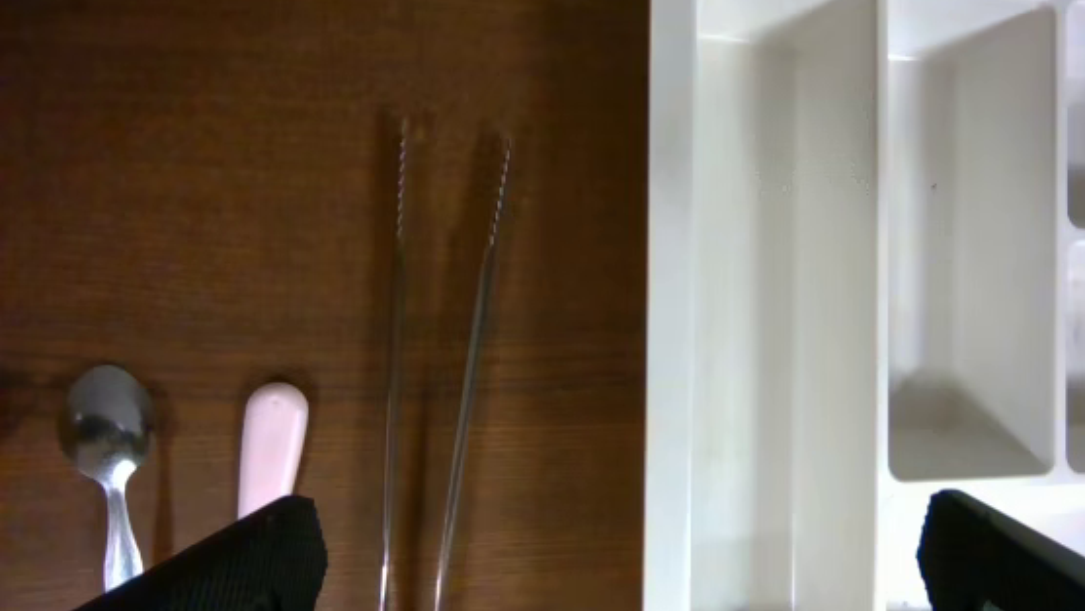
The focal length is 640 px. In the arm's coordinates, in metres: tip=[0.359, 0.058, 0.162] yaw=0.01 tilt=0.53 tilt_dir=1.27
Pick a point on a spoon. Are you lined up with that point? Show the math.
Spoon: at (106, 420)
Where the gripper would land: (551, 402)
Error right in the picture ≈ -0.164 m
Error up in the picture ≈ -0.004 m
Picture right, in the arm's axes = (cos(yaw), sin(yaw)) = (cos(0.01), sin(0.01)) = (1.000, 0.010)
Picture up, in the arm's axes = (-sin(yaw), cos(yaw)) = (-0.010, 1.000)
Move = error right · picture right + error up · picture up = -0.164 · (1.000, 0.010) + (-0.004) · (-0.010, 1.000) = (-0.164, -0.006) m
New position = tip + move = (0.359, 0.058) + (-0.164, -0.006) = (0.195, 0.052) m
Length of the move = √((-0.164)² + (-0.006)²) = 0.164 m
Lined up (within 0.02 m)? 0.164 ≥ 0.02, so no
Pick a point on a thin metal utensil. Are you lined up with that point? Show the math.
Thin metal utensil: at (492, 243)
Where the gripper would land: (551, 402)
Error right in the picture ≈ -0.025 m
Error up in the picture ≈ 0.065 m
Picture right, in the arm's axes = (cos(yaw), sin(yaw)) = (cos(0.01), sin(0.01)) = (1.000, 0.010)
Picture up, in the arm's axes = (-sin(yaw), cos(yaw)) = (-0.010, 1.000)
Move = error right · picture right + error up · picture up = -0.025 · (1.000, 0.010) + 0.065 · (-0.010, 1.000) = (-0.026, 0.065) m
New position = tip + move = (0.359, 0.058) + (-0.026, 0.065) = (0.333, 0.123) m
Length of the move = √((-0.026)² + 0.065²) = 0.070 m
Lined up (within 0.02 m)? 0.070 ≥ 0.02, so no
